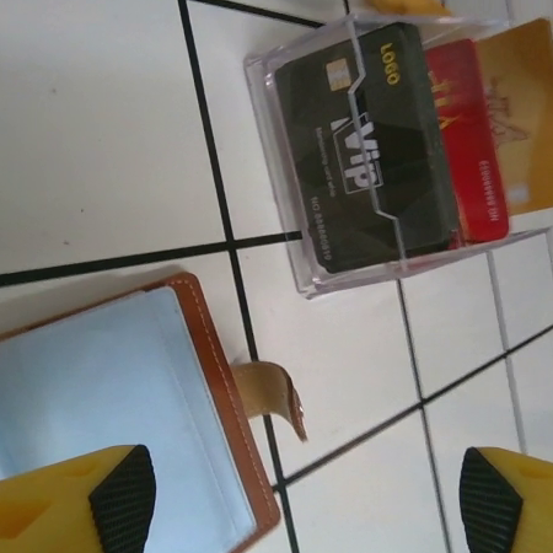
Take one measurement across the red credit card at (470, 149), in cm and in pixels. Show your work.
Physical size: about 8.7 cm
Edge pixels: (449, 43), (488, 240)
Size in the image = sqrt((488 - 449)^2 + (240 - 43)^2) = 201 px
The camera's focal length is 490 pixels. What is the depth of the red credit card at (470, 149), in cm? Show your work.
Depth = focal length * physical size / size in the image = 490 * 8.7 / 201 = 21.2 cm
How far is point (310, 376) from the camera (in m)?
0.214
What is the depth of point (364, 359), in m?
0.238
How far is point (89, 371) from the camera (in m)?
0.146
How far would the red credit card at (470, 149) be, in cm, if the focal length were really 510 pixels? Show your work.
Depth = focal length * physical size / size in the image = 510 * 8.7 / 201 = 22.1 cm
